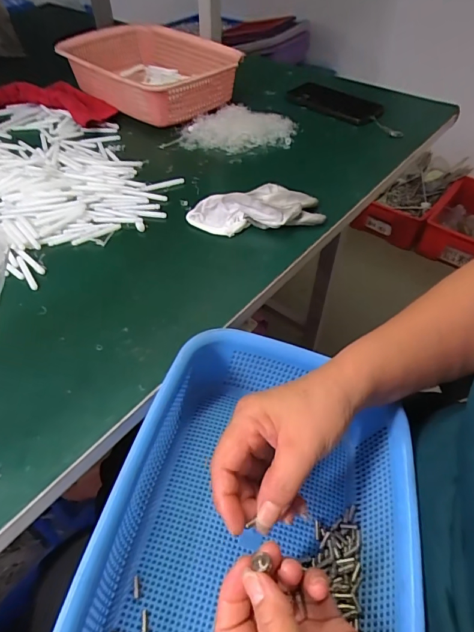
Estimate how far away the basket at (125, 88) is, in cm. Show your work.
Edge pixels: (55, 46), (232, 97)
Physical size ≈ 31.6 cm
Apparent size = √((232 − 55)² + (97 − 46)²) = 184 px
Focal length ≈ 410 px
Depth = focal length × physical size / apparent size = 410 × 31.6 / 184 = 70.4 cm
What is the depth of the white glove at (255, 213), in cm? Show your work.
Edge pixels: (185, 218), (318, 200)
Physical size ≈ 15.8 cm
Apparent size = √((318 − 185)² + (218 − 200)²) = 134 px
Depth = focal length × physical size / apparent size = 410 × 15.8 / 134 = 48.3 cm
